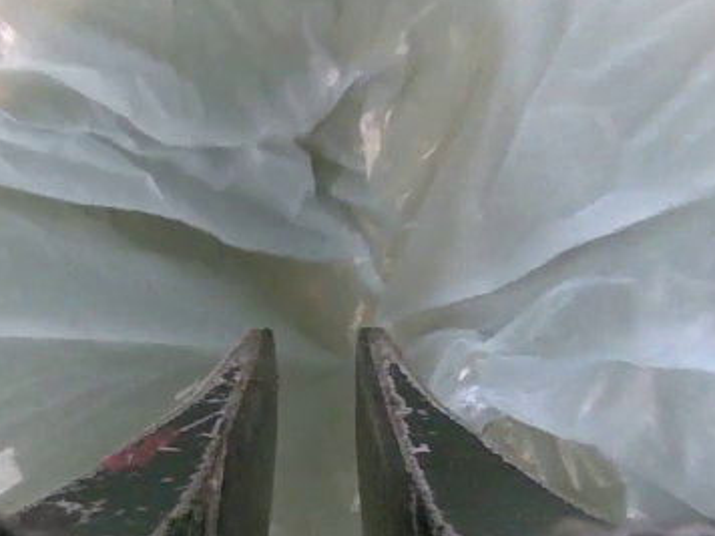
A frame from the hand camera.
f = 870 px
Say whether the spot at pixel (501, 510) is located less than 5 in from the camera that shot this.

Yes.

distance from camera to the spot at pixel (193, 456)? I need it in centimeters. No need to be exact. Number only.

9

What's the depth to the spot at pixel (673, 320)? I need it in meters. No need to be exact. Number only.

0.20

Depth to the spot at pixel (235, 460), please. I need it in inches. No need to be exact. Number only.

3

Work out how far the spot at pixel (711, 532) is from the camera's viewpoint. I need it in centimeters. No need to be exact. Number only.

3

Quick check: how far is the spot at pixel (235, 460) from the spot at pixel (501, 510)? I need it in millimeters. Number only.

27

